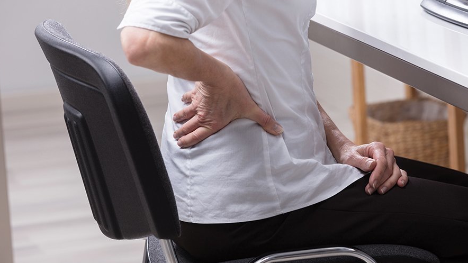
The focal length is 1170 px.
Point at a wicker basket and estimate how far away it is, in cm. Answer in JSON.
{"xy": [411, 128], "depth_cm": 355.7}
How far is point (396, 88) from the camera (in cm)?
449.0
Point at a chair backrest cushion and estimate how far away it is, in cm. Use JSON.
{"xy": [111, 140], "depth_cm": 168.1}
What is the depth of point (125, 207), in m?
1.734
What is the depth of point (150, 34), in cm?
166.6
